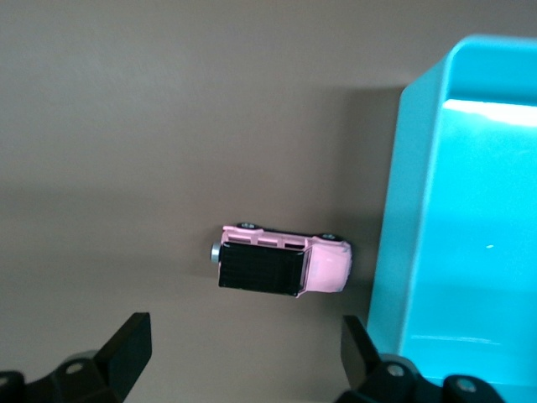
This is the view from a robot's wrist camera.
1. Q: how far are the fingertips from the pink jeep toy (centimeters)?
Around 11.8 cm.
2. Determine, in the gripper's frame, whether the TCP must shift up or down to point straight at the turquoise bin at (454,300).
Down.
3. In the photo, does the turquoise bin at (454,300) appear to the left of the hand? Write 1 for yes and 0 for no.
0
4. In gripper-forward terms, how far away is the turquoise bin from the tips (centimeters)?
Around 15.7 cm.
